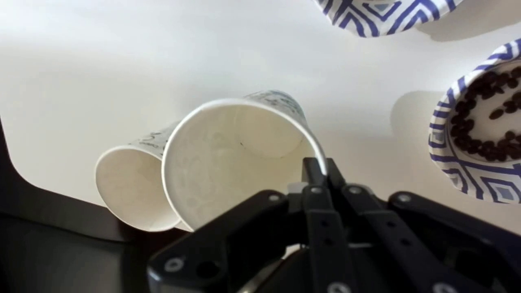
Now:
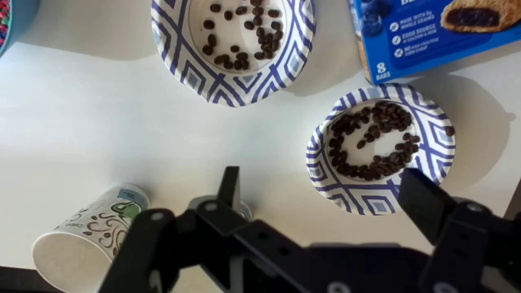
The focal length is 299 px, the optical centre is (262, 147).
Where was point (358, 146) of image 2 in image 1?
[491, 116]
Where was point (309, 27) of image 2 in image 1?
out of view
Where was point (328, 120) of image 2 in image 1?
[480, 71]
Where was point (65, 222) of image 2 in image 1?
[137, 141]
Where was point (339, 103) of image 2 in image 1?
[503, 50]
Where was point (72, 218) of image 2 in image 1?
[145, 138]
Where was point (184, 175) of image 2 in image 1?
hidden
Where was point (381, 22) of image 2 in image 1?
out of view
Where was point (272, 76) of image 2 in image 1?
[419, 5]
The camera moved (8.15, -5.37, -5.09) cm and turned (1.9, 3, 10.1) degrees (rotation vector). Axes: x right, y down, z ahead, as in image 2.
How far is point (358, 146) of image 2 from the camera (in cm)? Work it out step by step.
Same point in image 1: (491, 116)
Lens distortion: small
With the camera's turn undone = (491, 116) rotated by (-1.9, -3, -10.1) degrees = (459, 90)
Shift in x = 459 - 358 = 101 px
Pixels from centre = 459 - 262 = 197 px
Depth = (focal length × move right - pixels from centre × move ahead) / shift = (299 × 8.15 - 197 × (-5.09)) / 101 = (2436.85 - (-1002.73)) / 101 = 3439.58 / 101 = 34.1 cm
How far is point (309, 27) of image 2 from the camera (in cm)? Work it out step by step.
Same point in image 1: out of view, so can't triangulate
Depth ≈ 26.5 cm
